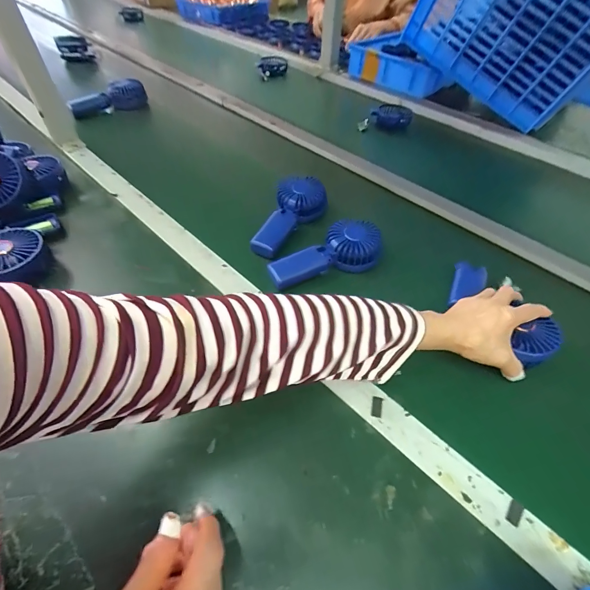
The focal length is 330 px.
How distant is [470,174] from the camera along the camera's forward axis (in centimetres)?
90.8

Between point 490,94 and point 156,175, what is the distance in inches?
34.55

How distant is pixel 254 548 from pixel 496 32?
106.4 cm

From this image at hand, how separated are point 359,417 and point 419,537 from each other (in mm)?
110

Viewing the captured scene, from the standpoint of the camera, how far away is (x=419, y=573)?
10.66 inches

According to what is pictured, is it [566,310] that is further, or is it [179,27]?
[179,27]

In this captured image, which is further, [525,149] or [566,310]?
[525,149]

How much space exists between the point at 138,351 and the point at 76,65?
3.807 ft

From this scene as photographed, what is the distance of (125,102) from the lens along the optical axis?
806 millimetres

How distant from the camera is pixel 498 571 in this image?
272 millimetres

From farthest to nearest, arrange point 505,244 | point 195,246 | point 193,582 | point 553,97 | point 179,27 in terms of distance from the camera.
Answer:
1. point 179,27
2. point 553,97
3. point 505,244
4. point 195,246
5. point 193,582

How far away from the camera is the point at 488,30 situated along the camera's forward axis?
743 mm

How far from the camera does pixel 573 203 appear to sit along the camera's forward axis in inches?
34.10

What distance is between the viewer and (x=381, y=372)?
347 millimetres

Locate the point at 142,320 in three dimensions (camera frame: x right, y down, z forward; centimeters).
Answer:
(-9.7, 1.6, 20.8)

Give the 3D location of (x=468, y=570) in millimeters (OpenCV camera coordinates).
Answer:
(145, 230, 273)

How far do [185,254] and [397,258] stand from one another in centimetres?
40.8

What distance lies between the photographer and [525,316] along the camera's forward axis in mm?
377

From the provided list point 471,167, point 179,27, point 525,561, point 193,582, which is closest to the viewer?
point 193,582

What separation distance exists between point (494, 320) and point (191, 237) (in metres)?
0.427

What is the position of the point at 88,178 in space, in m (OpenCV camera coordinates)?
(-0.382, -0.216, 0.603)

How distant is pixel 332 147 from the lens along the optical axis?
675 mm

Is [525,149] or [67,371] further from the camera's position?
[525,149]
